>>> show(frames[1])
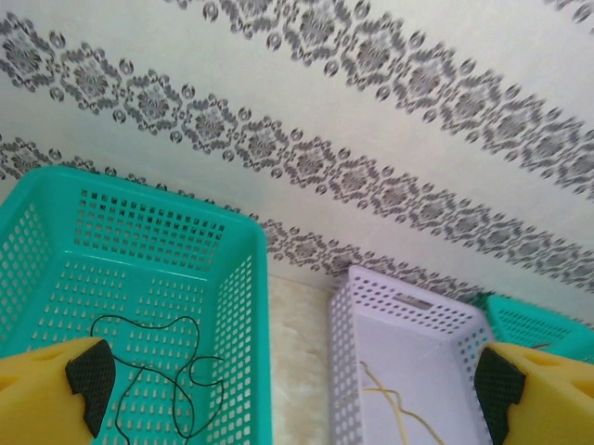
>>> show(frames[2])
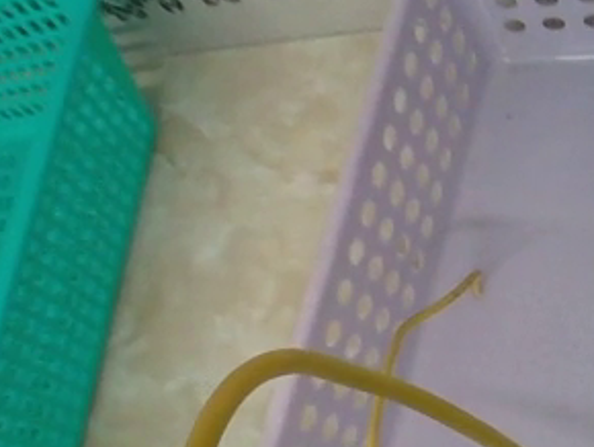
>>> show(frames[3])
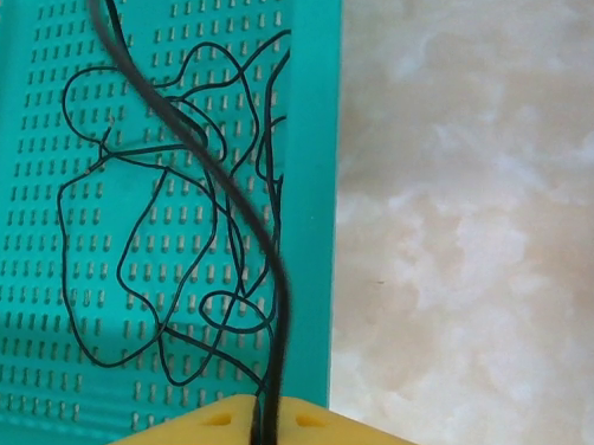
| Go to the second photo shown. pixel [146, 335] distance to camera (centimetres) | 39.4 |
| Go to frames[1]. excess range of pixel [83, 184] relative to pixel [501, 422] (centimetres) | 31.5 |
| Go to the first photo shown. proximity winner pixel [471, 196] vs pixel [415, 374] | pixel [471, 196] |
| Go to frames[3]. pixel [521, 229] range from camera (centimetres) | 20.2 |
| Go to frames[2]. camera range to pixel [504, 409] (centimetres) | 30.6 |
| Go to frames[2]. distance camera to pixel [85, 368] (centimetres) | 37.8 |
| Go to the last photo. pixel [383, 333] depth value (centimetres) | 20.6 |
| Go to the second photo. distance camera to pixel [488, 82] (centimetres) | 36.1 |
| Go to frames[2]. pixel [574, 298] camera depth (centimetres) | 31.2 |
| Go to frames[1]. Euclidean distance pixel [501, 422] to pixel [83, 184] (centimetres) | 43.0 |
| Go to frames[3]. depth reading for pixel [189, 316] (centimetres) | 22.5 |
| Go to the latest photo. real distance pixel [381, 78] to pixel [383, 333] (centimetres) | 12.1 |
